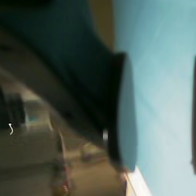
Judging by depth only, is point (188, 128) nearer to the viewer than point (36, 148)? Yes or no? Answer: Yes.
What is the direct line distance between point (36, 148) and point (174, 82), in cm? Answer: 408.1 cm.
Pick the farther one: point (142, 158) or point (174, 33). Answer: Point (142, 158).
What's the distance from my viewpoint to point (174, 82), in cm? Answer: 49.5 cm.
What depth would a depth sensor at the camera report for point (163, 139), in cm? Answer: 59.4 cm.
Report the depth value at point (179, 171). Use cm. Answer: 51.7 cm.
